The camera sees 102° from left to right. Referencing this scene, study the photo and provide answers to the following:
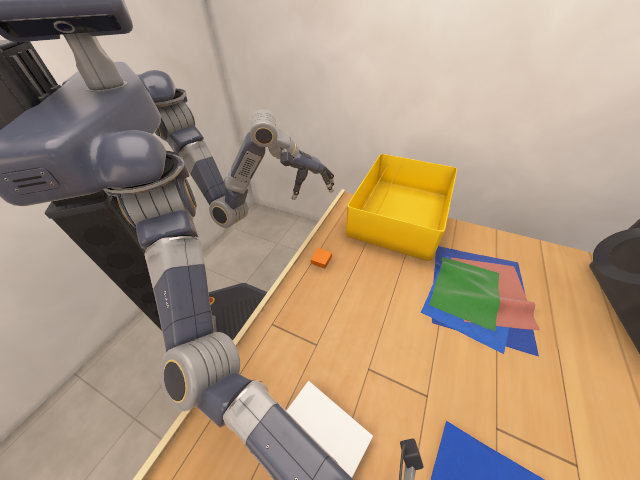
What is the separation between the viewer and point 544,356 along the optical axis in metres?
0.602

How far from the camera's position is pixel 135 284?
29.25 inches

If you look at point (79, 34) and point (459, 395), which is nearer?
point (79, 34)

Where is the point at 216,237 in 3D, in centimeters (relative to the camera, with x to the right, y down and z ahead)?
(-78.2, -1.9, 196.8)

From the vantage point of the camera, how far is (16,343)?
3.498 feet

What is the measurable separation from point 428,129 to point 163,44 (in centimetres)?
134.6

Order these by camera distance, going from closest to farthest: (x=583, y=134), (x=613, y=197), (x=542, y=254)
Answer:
(x=542, y=254) → (x=583, y=134) → (x=613, y=197)

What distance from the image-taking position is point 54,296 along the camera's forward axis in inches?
44.82

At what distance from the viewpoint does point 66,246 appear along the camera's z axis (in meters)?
1.125

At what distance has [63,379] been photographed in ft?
4.170

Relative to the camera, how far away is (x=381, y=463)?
18.75 inches

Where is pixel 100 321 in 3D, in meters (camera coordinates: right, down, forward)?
(-1.141, 0.424, 1.353)

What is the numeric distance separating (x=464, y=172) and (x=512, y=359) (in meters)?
1.035

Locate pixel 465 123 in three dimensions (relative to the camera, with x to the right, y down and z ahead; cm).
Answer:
(68.0, -54.4, 121.6)

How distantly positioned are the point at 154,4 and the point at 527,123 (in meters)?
1.720

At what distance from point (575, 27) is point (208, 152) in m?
1.303

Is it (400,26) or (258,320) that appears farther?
(400,26)

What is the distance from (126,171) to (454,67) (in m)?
1.283

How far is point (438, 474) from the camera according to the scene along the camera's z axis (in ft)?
1.510

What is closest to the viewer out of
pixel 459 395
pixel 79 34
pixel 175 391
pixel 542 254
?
pixel 175 391

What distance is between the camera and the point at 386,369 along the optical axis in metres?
0.590

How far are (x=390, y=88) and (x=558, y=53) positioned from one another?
61.4 cm

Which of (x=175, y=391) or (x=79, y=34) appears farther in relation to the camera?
(x=79, y=34)
